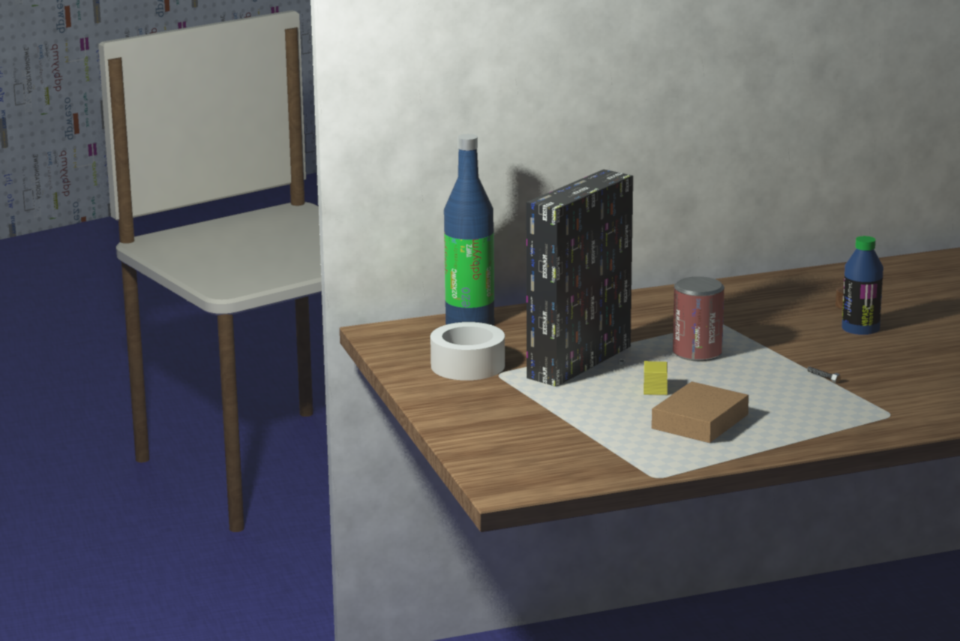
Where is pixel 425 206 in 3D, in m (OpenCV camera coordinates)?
(-0.085, -0.178, 3.501)

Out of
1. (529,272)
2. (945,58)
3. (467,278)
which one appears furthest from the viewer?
(945,58)

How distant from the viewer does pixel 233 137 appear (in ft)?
14.333

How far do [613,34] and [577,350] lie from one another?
546mm

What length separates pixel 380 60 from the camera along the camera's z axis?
3394 millimetres

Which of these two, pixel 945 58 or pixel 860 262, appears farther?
pixel 945 58

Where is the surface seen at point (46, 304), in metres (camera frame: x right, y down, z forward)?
(-1.022, -0.038, 5.283)

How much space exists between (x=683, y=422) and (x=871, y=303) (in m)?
0.491

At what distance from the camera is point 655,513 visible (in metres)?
3.834

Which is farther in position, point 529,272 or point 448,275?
point 448,275

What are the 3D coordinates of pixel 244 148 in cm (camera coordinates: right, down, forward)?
(-46.0, -33.7, 439.1)

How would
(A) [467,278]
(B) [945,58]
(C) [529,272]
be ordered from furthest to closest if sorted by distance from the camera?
(B) [945,58] → (A) [467,278] → (C) [529,272]

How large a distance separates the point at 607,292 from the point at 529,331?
14.2 cm

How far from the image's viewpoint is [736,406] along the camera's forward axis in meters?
3.107

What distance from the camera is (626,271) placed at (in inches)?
131.09

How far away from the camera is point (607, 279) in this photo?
10.804 ft

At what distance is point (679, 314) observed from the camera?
10.881ft

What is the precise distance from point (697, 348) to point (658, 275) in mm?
377

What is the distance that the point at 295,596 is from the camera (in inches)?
154.68

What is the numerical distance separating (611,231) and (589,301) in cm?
10.7

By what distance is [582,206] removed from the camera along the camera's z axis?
125.84 inches

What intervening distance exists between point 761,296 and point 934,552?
0.757 m
